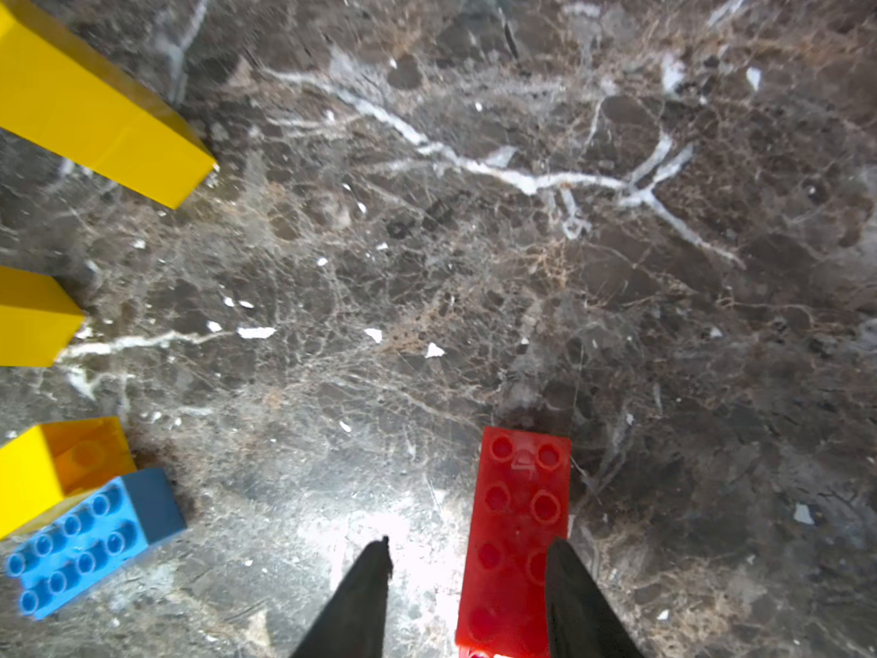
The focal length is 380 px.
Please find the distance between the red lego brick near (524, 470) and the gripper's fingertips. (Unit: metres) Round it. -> 0.04 m
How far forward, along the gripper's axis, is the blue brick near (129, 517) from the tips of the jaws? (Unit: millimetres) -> 48 mm
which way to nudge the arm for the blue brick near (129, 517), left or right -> Left
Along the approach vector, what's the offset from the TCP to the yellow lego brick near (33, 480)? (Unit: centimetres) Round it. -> 5 cm
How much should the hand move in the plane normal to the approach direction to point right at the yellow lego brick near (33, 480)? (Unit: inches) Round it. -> 7 in left / 1 in down
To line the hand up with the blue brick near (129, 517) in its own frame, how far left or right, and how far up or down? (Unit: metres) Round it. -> 0.14 m left / 0.04 m down
